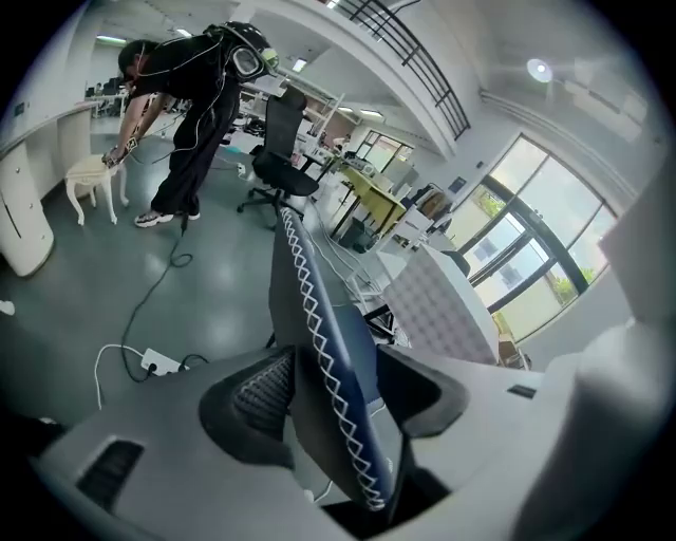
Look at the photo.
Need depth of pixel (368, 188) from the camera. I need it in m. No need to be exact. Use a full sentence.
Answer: Relative to the camera, pixel (368, 188) sits at a depth of 1.4m.
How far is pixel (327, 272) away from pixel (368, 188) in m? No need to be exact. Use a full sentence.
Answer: Pixel (327, 272) and pixel (368, 188) sit about 0.9m from each other.
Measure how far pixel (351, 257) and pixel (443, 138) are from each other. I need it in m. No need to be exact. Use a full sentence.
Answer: From pixel (351, 257) to pixel (443, 138) it is 4.2m.
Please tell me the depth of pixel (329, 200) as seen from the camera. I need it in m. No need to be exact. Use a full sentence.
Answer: The distance from the camera to pixel (329, 200) comes out to 2.7m.
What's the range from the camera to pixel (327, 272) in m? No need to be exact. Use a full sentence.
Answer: The depth of pixel (327, 272) is 1.4m.
